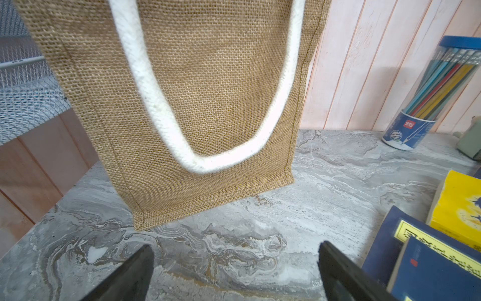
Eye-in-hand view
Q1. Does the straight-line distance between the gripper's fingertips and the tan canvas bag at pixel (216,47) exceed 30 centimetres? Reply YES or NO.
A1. NO

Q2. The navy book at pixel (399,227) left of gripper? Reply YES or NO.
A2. NO

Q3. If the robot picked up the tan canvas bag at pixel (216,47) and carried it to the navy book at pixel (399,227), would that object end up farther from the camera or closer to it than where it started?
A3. Farther

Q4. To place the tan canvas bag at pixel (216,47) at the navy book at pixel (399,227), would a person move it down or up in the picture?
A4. Down

